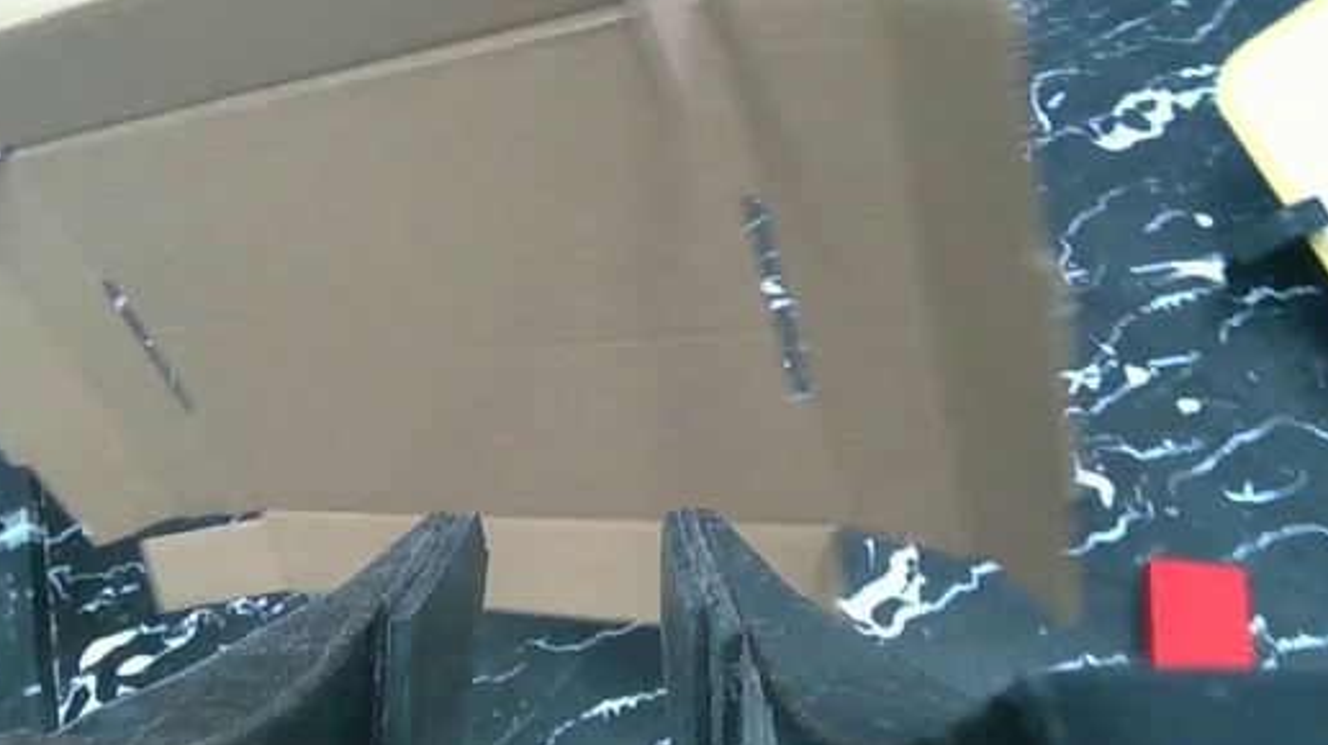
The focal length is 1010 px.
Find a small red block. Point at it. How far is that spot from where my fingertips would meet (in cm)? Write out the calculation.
Where the fingertips would meet: at (563, 532), depth ≈ 14.9 cm
Small red block: at (1195, 602), depth ≈ 31.7 cm
Ahead = object depth - fingertip depth = 31.7 - 14.9 = 16.8 cm
Right of the fingertips ≈ 19.0 cm
Down from the fingertips ≈ 4.2 cm
Total distance = √(ahead² + right² + down²) = √(16.8² + 19.0² + 4.2²) = 25.7 cm
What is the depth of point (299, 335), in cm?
26.7
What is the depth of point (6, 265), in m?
0.28
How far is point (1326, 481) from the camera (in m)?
0.34
